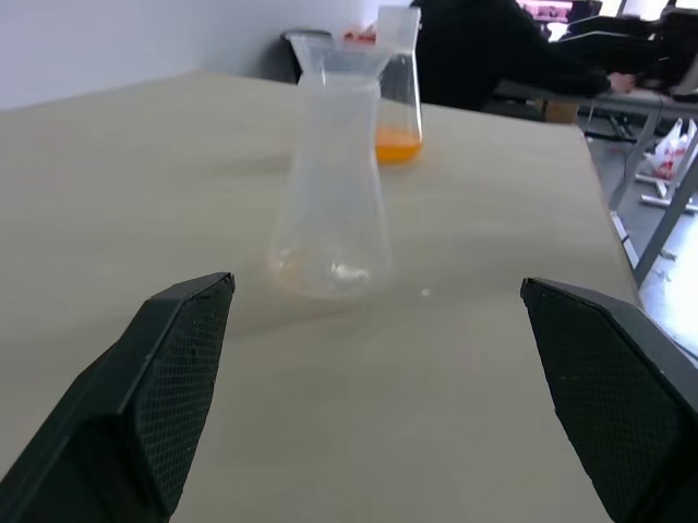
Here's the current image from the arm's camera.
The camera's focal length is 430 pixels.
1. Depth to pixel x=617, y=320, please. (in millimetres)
Its depth is about 71 mm.
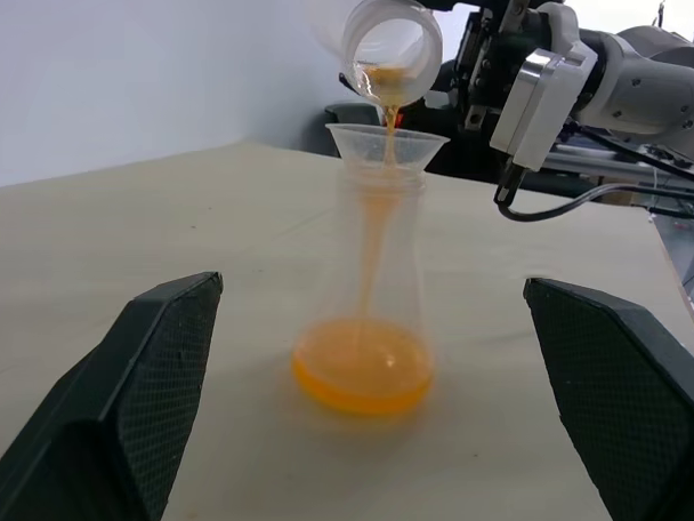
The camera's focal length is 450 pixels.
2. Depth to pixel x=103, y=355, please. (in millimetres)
Its depth is about 63 mm.
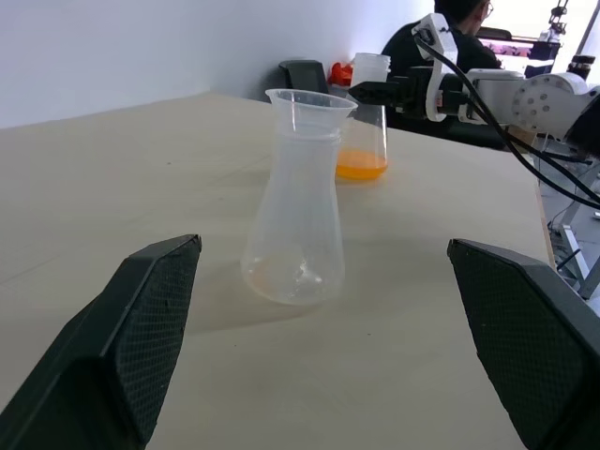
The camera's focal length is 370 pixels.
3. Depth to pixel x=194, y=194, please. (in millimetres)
Its depth is about 442 mm.
